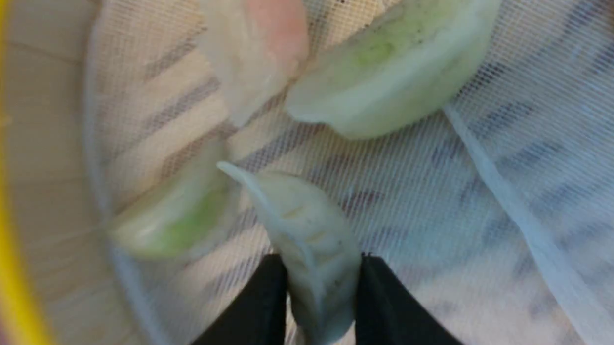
Query: Tell me if the point at (144, 290) is beyond 0.063 m from the camera.
Result: yes
Query: Measure the straight-line distance from the point at (597, 108) to the pale dumpling at (310, 232). Reply in plain English.
Result: From the point at (597, 108) to the pale dumpling at (310, 232) it is 0.081 m.
Query: i need the depth for the pale dumpling at (310, 232)
Reply in plain English.
Result: The camera sees the pale dumpling at (310, 232) at a depth of 0.103 m.
Query: How far back from the lens is the point at (532, 304)? Reply in plain English.
Result: The distance from the camera to the point at (532, 304) is 0.123 m.
Query: i need the depth for the point at (171, 62)
Reply in plain English.
Result: The point at (171, 62) is at a depth of 0.122 m.
Query: How far is the point at (597, 108) from where the picture was taken? Reply in plain English.
Result: The z-distance from the camera to the point at (597, 108) is 0.115 m.
